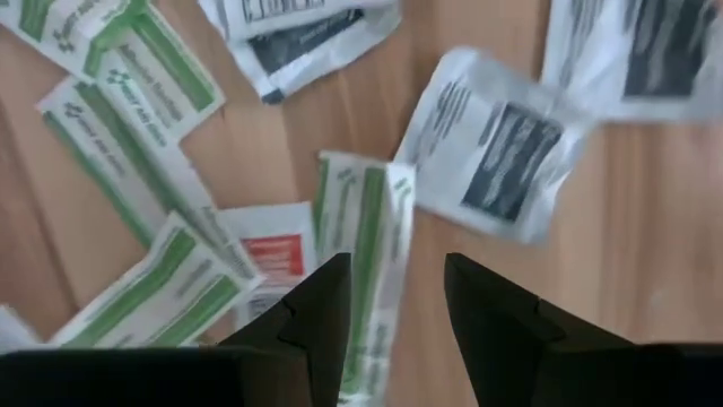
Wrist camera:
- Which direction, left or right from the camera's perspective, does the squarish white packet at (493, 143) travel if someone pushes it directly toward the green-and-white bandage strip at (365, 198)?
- left
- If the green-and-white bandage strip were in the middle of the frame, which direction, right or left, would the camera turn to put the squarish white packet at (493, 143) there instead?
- right
